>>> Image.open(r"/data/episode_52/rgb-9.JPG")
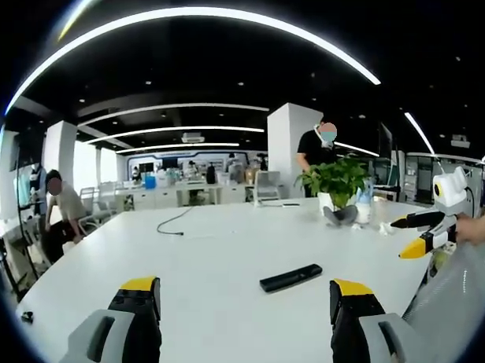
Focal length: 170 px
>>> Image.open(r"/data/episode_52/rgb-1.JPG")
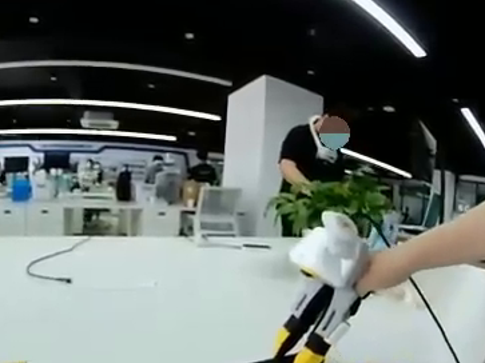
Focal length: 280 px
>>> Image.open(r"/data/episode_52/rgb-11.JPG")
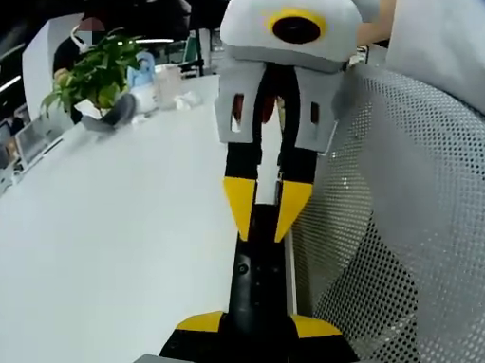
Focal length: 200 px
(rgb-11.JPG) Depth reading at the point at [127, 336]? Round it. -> roughly 10 cm
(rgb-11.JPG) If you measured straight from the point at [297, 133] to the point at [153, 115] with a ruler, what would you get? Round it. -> roughly 53 cm
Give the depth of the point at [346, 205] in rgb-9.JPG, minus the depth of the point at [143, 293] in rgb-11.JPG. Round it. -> 54 cm
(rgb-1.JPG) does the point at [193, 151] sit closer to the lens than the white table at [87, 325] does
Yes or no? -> no
